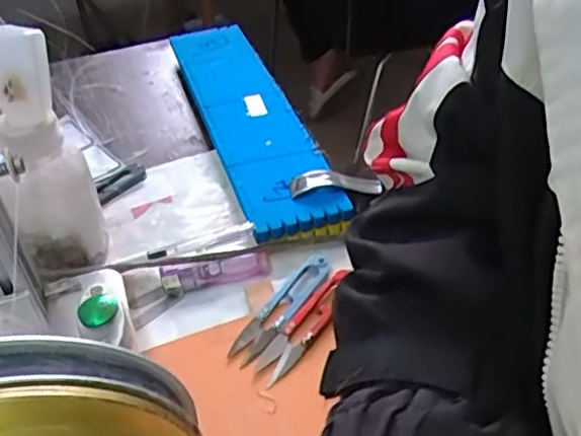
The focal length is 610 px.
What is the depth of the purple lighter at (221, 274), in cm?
44.6
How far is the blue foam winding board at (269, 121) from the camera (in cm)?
57.6
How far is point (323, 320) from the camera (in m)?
0.40
